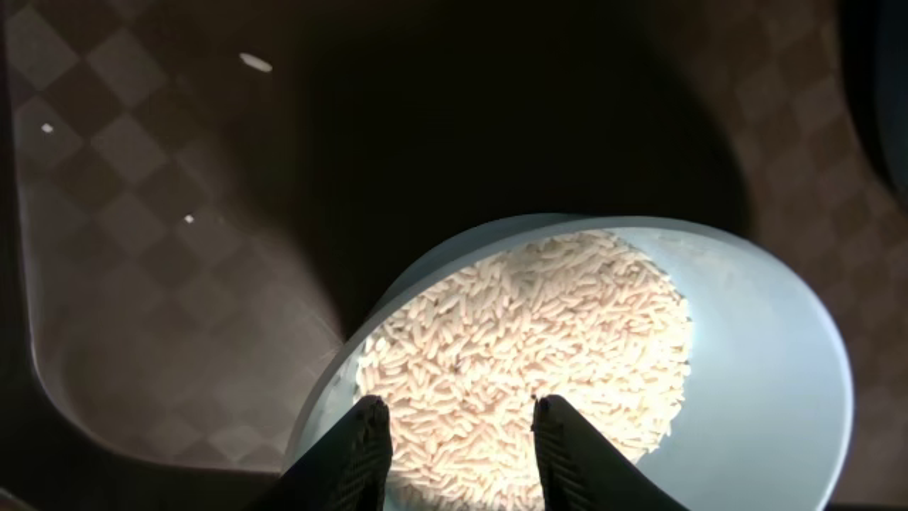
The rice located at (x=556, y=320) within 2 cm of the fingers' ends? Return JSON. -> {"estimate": false}
